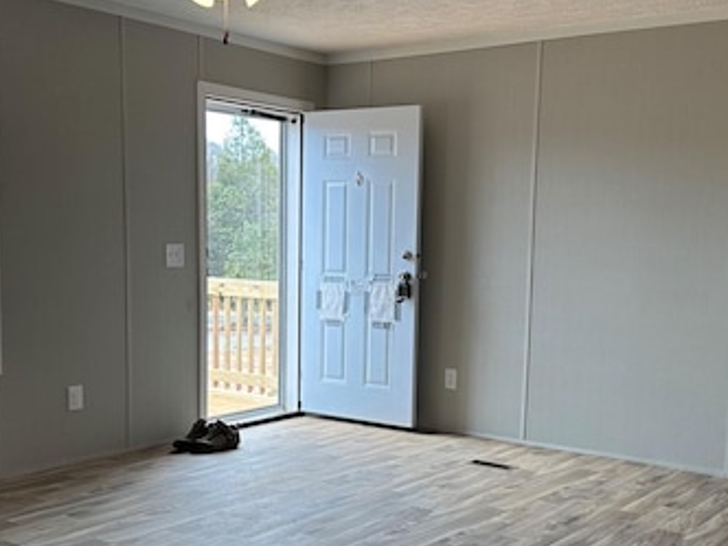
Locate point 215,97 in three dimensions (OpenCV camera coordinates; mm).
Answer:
(-887, -1044, 5813)

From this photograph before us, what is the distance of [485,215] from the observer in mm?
5843

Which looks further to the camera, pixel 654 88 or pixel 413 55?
pixel 413 55

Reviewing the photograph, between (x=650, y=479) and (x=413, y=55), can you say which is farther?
(x=413, y=55)

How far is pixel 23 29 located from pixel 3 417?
1.88 metres

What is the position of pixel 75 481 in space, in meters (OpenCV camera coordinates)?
(-1.42, 1.03, 4.62)

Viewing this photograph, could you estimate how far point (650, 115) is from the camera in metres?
5.22

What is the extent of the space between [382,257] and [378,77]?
47.4 inches

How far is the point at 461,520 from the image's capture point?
409cm

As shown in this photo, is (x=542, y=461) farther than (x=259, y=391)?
No

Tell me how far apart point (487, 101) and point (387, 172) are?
75 centimetres

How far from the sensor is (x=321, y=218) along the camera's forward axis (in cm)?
635

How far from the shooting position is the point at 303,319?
21.3 ft

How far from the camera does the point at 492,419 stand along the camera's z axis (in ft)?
19.1

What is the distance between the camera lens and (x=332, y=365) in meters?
6.35

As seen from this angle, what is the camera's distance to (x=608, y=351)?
5360 mm

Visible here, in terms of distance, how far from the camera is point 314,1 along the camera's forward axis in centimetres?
494

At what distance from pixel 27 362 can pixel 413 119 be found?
2.68m

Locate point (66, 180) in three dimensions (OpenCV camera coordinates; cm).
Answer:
(-151, -46, 490)

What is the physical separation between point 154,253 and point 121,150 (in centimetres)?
59

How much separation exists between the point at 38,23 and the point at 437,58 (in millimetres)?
2411
